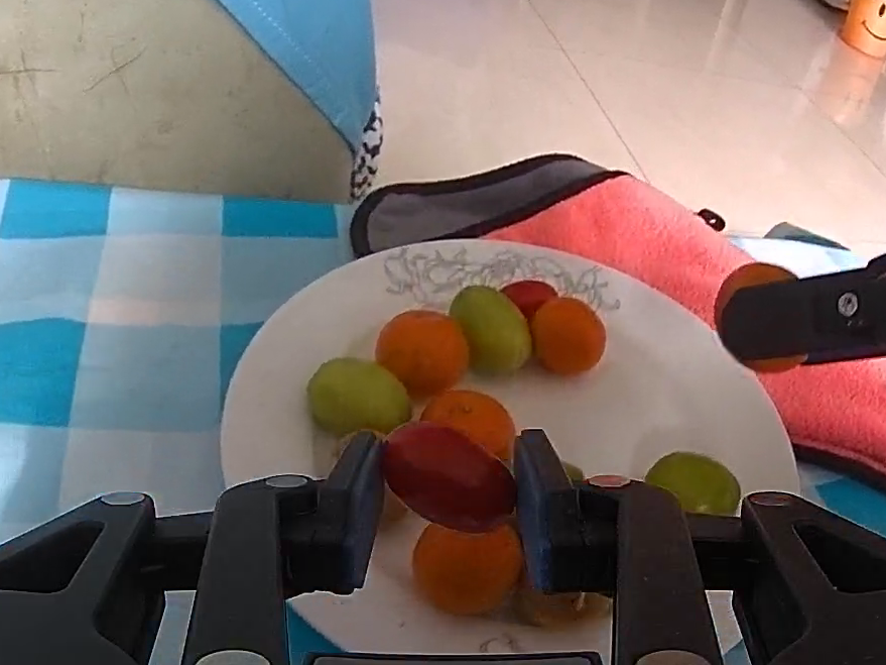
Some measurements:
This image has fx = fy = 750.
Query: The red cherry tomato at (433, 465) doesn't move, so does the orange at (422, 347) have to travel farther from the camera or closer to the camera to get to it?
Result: Closer
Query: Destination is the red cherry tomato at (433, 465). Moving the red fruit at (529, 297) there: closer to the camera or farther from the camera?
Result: Closer
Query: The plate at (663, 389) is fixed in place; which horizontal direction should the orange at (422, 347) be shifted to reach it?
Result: Right
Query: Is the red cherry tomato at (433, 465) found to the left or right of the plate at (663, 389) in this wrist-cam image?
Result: Left
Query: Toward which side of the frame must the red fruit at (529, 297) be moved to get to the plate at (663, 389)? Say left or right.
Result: Right
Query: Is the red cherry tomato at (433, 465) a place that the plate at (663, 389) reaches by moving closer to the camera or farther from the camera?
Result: Closer
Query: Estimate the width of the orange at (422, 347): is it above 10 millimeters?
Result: Yes
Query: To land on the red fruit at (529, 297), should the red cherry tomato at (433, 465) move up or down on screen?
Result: Up
